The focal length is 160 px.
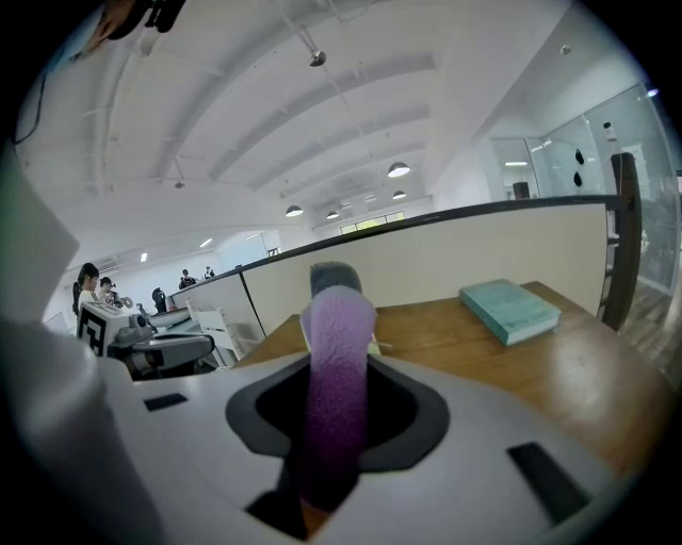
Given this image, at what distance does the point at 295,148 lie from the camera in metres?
3.231

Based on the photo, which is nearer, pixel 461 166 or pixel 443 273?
pixel 443 273

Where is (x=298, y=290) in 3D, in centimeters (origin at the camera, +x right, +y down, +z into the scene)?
(-19.1, 6.9, 67.7)

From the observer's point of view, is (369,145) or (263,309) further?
(369,145)

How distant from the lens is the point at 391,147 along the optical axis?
368.9cm

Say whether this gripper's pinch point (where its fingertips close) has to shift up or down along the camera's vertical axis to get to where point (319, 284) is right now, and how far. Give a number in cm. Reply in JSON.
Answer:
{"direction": "up", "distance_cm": 4.5}

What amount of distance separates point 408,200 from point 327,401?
6234 mm

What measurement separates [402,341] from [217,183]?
4.877 metres

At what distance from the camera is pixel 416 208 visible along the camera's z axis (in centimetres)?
513.6

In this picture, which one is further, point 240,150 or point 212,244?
point 212,244

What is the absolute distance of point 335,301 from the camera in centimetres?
10.2

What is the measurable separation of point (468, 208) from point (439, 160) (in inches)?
170.48

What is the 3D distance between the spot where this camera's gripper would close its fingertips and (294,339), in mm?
455

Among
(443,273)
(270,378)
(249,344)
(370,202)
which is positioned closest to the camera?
(270,378)

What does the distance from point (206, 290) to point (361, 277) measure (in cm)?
116.7

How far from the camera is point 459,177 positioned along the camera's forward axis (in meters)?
2.831

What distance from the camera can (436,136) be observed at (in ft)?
9.236

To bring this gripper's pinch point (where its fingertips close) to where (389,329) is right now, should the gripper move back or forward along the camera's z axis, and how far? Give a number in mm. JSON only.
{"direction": "forward", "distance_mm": 324}

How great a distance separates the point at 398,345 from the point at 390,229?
34.4 centimetres

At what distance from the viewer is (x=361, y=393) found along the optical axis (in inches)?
2.82

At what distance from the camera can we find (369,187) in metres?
5.472

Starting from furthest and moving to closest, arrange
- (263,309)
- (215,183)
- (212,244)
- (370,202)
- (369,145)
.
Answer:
(370,202), (212,244), (369,145), (215,183), (263,309)

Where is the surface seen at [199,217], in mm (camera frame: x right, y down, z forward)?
(-3347, -1319, 2911)

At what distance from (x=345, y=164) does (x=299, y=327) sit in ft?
16.571

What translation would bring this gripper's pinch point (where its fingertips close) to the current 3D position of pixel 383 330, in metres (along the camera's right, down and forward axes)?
(0.120, 0.107, 0.328)

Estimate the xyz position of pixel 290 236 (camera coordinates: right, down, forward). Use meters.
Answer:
(-1.855, -1.309, 5.426)

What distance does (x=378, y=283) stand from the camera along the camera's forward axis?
0.553 m
